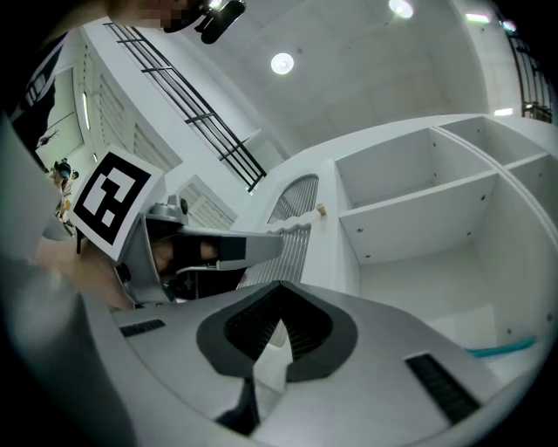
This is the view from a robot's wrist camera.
The scene depth at the point at [380, 289] is 0.30 metres.
The scene depth at the point at [354, 123] is 3.23 metres.
The scene depth at the point at [298, 111] is 3.39 metres.
